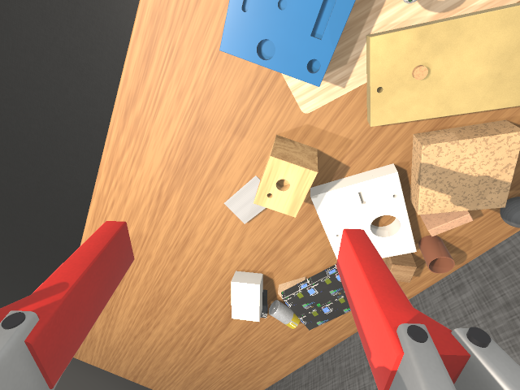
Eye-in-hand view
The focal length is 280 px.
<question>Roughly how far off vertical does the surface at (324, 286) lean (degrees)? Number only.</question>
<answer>76</answer>
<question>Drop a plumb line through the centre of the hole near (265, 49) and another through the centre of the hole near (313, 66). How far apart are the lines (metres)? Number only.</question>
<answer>0.054</answer>
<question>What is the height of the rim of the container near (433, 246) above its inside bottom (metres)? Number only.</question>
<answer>0.043</answer>
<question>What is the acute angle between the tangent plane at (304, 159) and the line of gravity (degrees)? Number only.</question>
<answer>0</answer>
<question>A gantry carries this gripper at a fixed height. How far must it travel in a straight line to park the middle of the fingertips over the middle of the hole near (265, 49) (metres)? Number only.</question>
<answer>0.050</answer>
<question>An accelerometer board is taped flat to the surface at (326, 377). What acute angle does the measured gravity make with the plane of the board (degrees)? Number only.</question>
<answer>0</answer>
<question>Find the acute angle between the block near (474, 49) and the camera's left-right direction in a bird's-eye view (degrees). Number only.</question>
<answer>12</answer>
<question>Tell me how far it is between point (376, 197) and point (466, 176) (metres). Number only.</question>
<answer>0.108</answer>
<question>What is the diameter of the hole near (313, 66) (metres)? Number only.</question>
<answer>0.014</answer>
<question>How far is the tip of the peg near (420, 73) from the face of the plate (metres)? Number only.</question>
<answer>0.006</answer>
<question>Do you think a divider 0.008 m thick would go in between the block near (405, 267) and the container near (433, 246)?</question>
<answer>Yes</answer>
